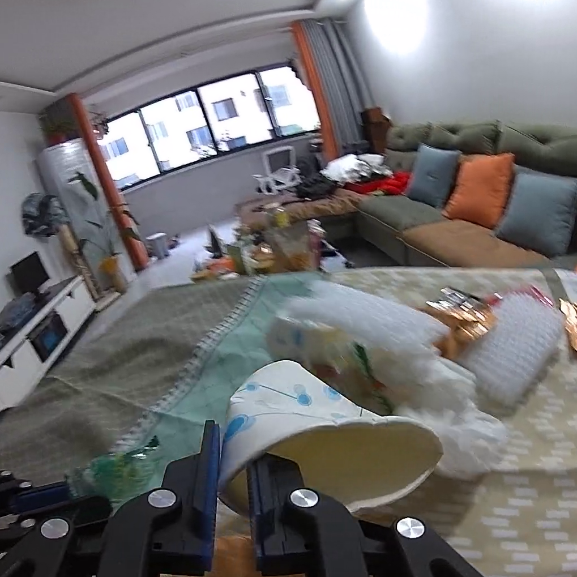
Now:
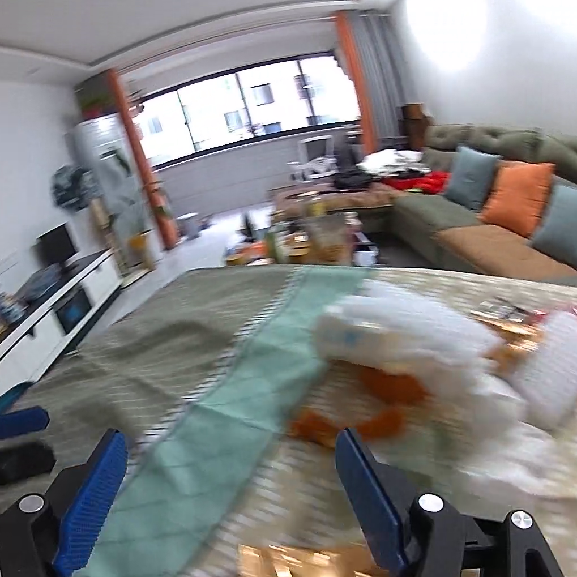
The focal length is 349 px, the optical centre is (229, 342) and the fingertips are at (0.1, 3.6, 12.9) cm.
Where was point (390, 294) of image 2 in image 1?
[336, 293]
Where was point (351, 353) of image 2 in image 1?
[301, 352]
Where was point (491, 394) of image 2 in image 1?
[440, 380]
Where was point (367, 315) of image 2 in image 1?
[312, 316]
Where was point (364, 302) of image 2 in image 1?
[310, 303]
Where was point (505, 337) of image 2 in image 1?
[457, 324]
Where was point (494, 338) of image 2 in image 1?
[442, 326]
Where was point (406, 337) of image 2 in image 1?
[350, 333]
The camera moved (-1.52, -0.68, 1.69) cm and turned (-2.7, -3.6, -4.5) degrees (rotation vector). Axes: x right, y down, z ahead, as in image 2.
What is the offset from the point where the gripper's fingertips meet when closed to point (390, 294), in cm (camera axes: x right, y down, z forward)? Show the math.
Match in image 1: (336, 293)
Lens distortion: too large to triangulate
Depth ≈ 22.4 cm
Right of the camera ≈ 11.3 cm
Down from the camera ≈ -3.4 cm
Offset = (right, down, depth) − fingertips = (11.3, -3.4, 22.4) − (0.1, 3.6, 12.9) = (11.2, -7.0, 9.5) cm
Is that point where the fingertips would close? no
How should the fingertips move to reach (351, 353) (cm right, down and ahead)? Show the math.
Match in image 1: (301, 352)
Lens distortion: too large to triangulate
Depth ≈ 23.4 cm
Right of the camera ≈ 8.5 cm
Down from the camera ≈ 0.7 cm
Offset = (right, down, depth) − fingertips = (8.5, 0.7, 23.4) − (0.1, 3.6, 12.9) = (8.4, -2.9, 10.5) cm
Is that point where the fingertips would close? no
